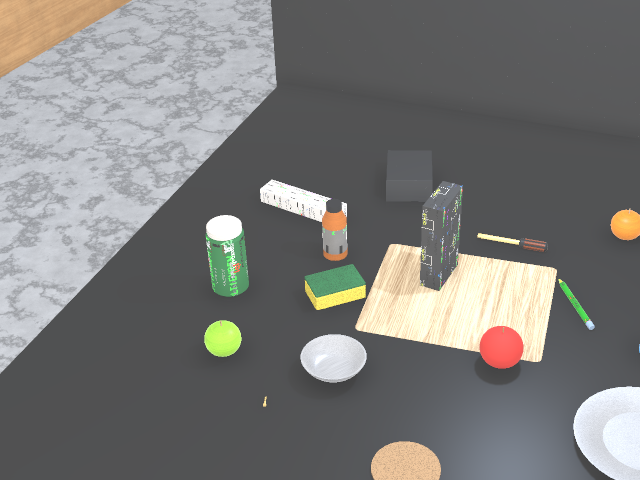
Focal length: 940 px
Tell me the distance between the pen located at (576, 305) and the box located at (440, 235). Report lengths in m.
0.27 m
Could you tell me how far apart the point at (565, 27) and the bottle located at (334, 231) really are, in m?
0.75 m
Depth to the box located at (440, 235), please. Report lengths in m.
1.67 m
